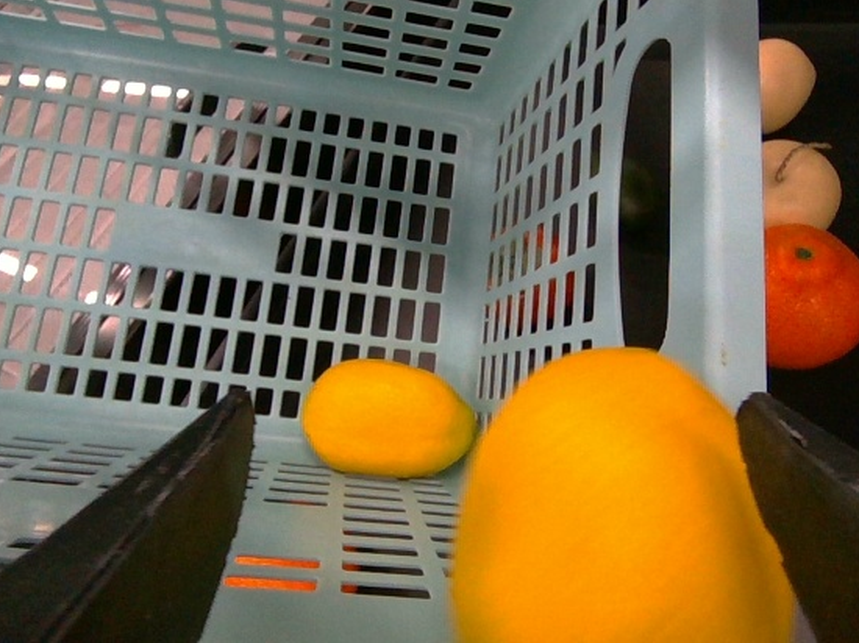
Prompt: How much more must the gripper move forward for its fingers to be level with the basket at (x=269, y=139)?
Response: It's 256 millimeters.

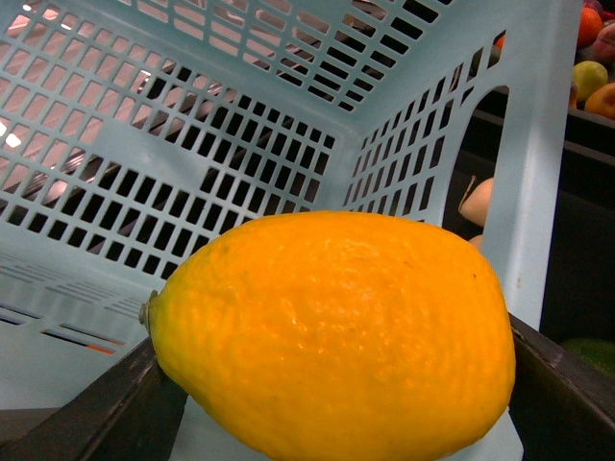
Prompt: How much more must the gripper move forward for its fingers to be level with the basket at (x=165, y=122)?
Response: It's 237 millimeters.

